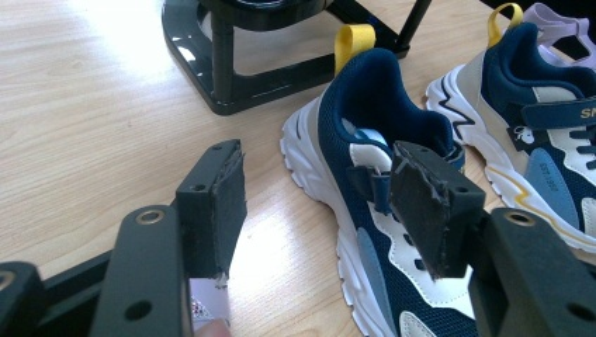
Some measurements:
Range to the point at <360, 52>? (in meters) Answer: Around 0.197 meters.
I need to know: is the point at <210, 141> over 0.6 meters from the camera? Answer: no
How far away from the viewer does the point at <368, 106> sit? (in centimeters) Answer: Approximately 22.1 centimeters.
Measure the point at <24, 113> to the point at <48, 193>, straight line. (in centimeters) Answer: 8.2 centimeters or so.
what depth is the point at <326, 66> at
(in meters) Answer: Estimated at 0.329 meters.
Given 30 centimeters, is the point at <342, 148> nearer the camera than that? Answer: yes
